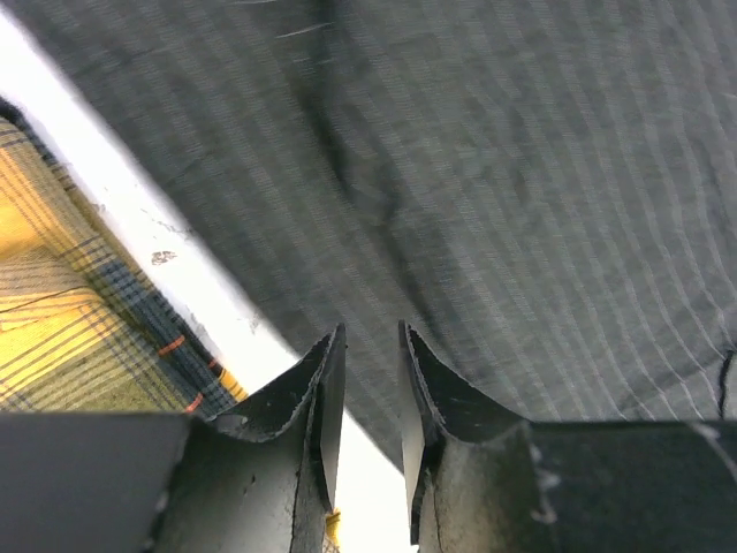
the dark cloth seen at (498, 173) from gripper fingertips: 4 inches
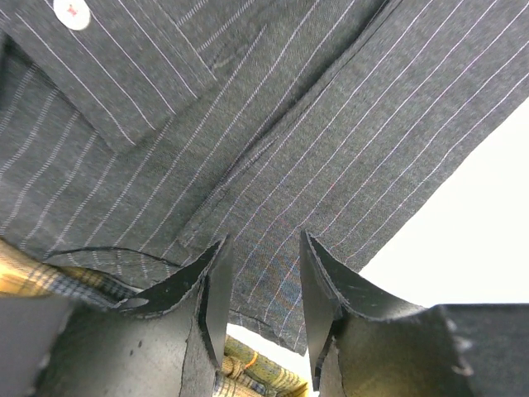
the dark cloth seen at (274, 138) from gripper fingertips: 2 inches
